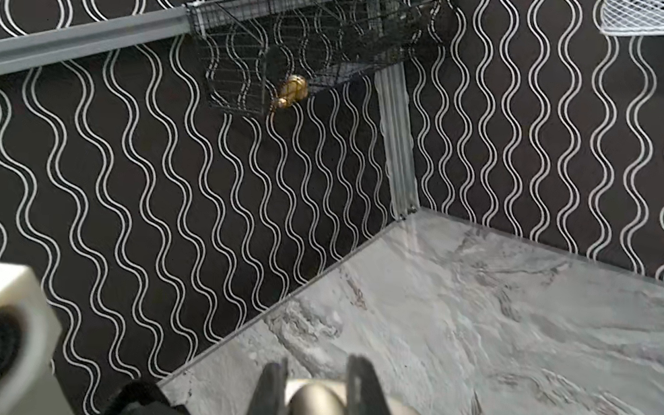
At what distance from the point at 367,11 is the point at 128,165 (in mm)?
439

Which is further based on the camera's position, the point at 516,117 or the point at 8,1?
the point at 516,117

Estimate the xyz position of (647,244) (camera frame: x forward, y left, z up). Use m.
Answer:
(0.624, -0.411, -0.040)

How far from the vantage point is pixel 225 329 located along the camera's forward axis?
0.698 metres

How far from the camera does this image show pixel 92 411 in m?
0.587

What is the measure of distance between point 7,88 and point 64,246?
6.89 inches

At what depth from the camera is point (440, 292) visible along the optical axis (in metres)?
0.640

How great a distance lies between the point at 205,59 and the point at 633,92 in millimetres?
544

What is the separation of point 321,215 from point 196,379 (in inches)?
12.15

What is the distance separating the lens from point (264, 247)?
0.712 meters

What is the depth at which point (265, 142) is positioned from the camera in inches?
26.29

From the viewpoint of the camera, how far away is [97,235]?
537mm

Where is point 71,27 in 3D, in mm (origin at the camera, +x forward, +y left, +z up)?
(437, 272, 176)

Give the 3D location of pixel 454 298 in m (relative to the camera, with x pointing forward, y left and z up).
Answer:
(0.625, -0.159, -0.107)

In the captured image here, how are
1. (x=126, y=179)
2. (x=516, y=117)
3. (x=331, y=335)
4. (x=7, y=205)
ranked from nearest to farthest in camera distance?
(x=7, y=205) < (x=126, y=179) < (x=331, y=335) < (x=516, y=117)

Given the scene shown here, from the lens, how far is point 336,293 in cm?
67.5

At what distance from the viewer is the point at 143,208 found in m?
0.566

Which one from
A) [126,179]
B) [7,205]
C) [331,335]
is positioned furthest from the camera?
[331,335]

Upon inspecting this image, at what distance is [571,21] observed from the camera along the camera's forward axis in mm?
577

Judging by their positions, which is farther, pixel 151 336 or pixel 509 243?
pixel 509 243

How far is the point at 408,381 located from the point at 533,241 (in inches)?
13.51

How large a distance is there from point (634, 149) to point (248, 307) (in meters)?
0.571

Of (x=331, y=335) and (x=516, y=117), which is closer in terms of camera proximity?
(x=331, y=335)
